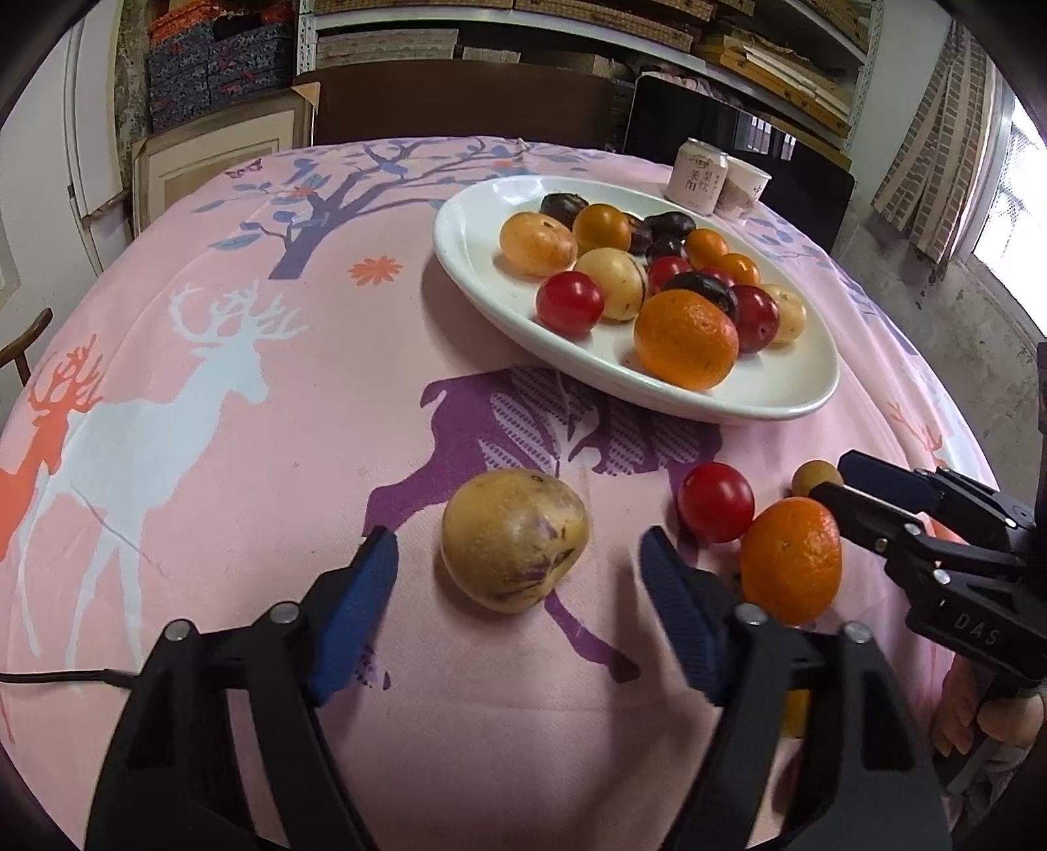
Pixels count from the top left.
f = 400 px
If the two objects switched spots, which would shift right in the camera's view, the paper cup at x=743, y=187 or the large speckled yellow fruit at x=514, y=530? The large speckled yellow fruit
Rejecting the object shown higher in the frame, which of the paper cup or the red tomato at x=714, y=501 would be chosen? The red tomato
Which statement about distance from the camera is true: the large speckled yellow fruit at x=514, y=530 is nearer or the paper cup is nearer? The large speckled yellow fruit is nearer
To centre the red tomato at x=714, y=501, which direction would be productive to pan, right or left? Right
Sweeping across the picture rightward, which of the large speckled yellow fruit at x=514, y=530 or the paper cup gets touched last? The paper cup
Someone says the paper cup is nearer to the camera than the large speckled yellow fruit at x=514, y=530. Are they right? No
